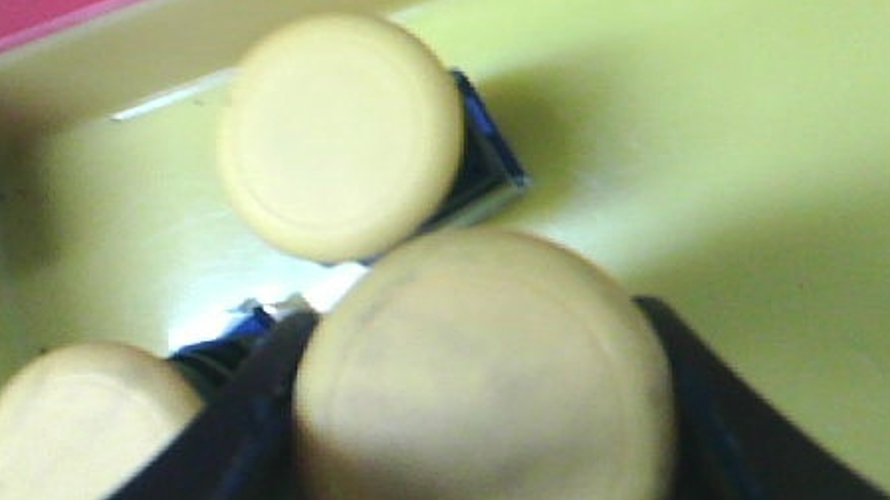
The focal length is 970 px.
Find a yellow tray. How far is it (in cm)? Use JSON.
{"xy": [776, 24], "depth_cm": 21.6}
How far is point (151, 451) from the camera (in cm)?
14.5
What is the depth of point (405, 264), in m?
0.095
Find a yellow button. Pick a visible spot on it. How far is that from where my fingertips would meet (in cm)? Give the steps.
Where the fingertips would meet: at (488, 384), depth: about 11.7 cm
Yellow button: at (484, 447), depth: about 8.6 cm
Forward = object depth - fingertip depth = 8.6 - 11.7 = -3.1 cm
Right of the fingertips: about -0.1 cm
Down from the fingertips: about -0.3 cm
Distance = sqrt(forward^2 + right^2 + down^2) = sqrt((-3.1)^2 + (-0.1)^2 + (-0.3)^2) = 3.1 cm
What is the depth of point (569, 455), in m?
0.086
